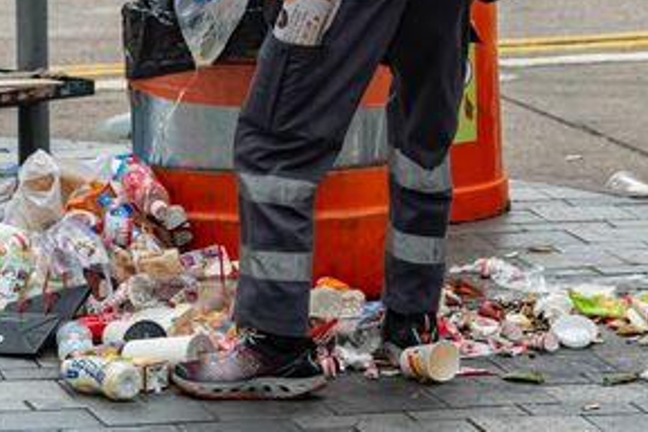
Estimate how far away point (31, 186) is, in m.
12.439
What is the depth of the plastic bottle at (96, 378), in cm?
1063.3
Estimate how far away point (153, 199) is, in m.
12.171
